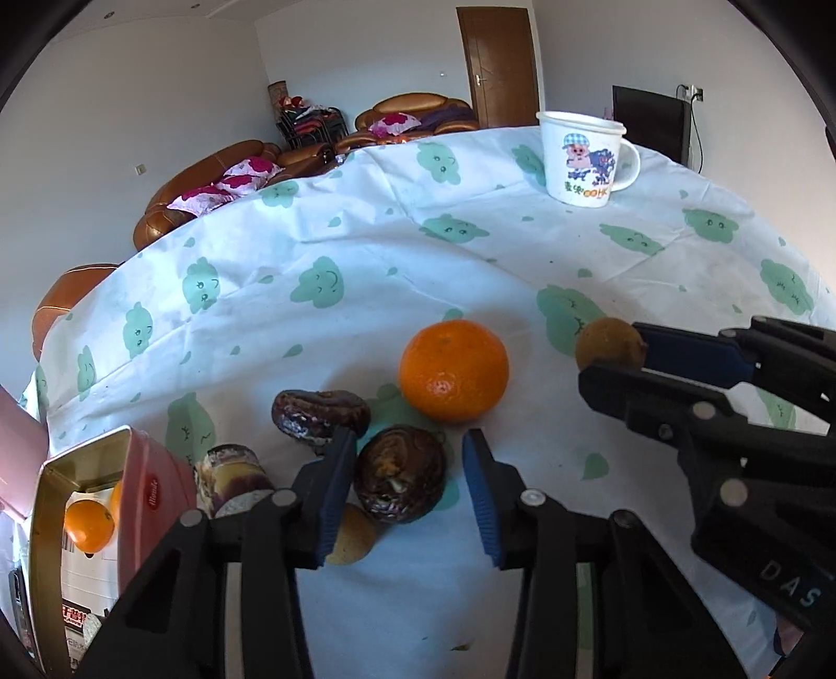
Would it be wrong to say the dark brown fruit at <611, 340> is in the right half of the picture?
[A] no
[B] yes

A

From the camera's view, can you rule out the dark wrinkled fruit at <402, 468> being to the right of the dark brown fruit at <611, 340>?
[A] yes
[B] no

A

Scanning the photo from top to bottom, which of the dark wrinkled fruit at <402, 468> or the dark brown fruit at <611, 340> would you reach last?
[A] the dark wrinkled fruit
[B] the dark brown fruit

A

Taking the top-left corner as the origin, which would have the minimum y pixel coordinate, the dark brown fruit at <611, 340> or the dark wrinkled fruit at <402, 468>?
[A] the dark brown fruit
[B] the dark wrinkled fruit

A

